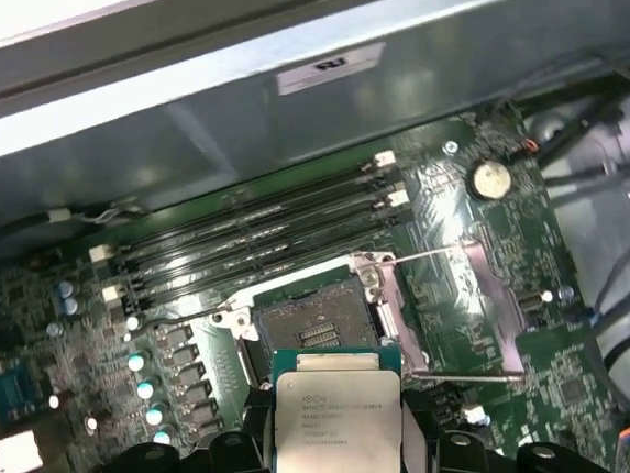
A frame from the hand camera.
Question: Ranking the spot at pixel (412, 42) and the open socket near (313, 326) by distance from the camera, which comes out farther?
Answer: The open socket near (313, 326)

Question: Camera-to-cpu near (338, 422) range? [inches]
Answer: About 5.8 in

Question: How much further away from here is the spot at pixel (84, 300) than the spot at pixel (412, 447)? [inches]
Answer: About 3.8 in

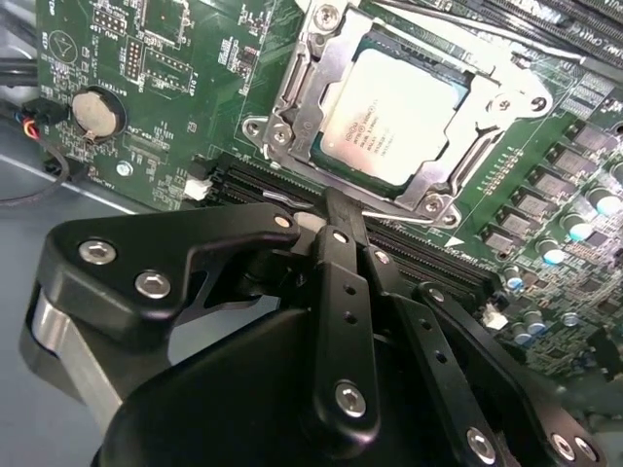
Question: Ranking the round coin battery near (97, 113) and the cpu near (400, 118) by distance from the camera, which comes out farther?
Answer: The round coin battery

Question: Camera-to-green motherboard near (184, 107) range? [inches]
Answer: About 6.5 in

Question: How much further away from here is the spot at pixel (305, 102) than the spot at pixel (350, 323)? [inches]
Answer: About 2.5 in

